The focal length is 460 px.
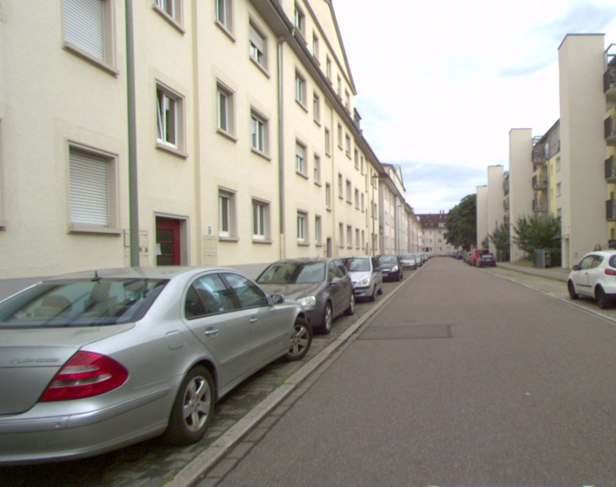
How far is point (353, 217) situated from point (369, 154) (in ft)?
31.7

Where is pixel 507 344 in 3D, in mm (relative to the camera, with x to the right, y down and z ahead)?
(3476, 1753, 7369)

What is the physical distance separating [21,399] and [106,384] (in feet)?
1.33

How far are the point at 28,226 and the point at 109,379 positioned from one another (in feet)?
19.1

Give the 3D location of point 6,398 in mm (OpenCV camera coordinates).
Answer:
(-1661, 911, 3238)

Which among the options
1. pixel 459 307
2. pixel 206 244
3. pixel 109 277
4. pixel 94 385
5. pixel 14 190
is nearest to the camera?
pixel 94 385

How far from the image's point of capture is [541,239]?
36.9 meters

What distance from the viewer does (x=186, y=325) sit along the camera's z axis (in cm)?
450

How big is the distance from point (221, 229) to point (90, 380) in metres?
11.6

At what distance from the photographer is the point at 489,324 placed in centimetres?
933

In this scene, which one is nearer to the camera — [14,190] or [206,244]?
[14,190]

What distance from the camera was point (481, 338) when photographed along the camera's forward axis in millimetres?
7969

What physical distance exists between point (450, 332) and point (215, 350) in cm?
585

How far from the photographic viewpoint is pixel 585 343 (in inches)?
279

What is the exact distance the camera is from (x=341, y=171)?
1150 inches

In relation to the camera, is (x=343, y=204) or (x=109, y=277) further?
(x=343, y=204)

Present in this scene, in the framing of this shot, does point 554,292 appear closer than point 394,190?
Yes

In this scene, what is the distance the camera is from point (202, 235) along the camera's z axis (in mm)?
13331

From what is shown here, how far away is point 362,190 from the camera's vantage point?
37888mm

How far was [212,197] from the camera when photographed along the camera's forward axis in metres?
14.0

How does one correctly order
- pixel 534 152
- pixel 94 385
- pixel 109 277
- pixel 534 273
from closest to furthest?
pixel 94 385 < pixel 109 277 < pixel 534 273 < pixel 534 152

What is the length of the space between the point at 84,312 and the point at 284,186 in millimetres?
14004

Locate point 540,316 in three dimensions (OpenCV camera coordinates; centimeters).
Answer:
(574, 179, 1025)
